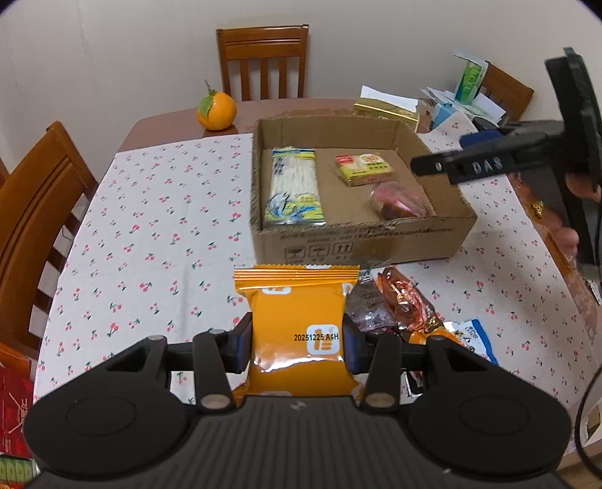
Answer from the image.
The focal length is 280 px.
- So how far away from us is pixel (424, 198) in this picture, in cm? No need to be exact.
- 37 cm
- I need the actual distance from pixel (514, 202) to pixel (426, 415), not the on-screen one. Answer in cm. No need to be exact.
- 55 cm
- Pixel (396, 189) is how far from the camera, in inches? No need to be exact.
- 14 in
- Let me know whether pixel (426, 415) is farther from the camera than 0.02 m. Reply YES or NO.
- YES
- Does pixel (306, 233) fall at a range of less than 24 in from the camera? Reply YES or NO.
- YES
